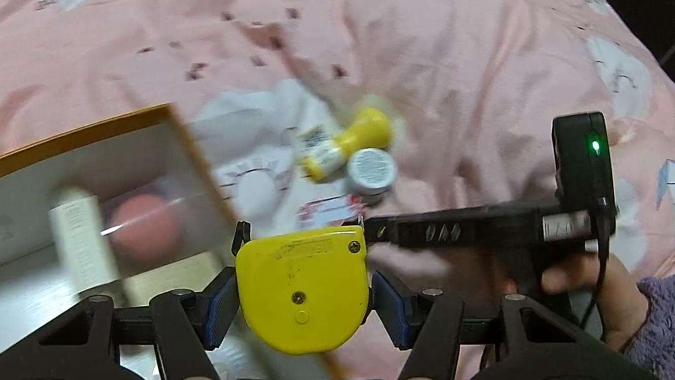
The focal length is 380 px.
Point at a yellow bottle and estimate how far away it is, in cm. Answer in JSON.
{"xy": [372, 129], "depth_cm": 32.0}
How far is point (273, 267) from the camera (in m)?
0.127
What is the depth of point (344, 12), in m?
0.343
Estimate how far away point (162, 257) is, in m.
0.233
